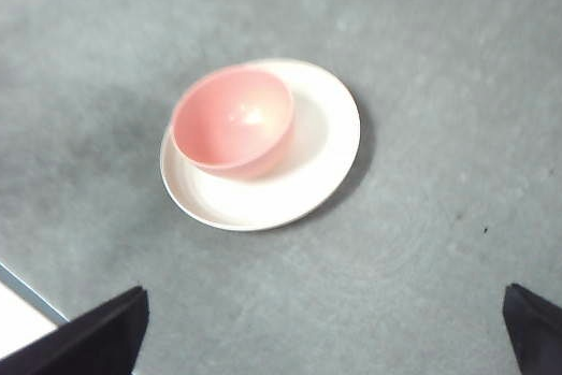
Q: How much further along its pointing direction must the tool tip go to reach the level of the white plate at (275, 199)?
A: about 319 mm
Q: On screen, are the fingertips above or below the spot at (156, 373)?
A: above
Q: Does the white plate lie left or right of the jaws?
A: left
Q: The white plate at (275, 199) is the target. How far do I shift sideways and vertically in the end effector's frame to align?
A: 48 mm left; 107 mm down
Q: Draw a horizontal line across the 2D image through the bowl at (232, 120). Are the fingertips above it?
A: no
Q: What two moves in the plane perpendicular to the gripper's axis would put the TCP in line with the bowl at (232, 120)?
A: 96 mm left; 47 mm down
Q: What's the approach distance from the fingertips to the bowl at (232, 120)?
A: about 386 mm
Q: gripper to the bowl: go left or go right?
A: left
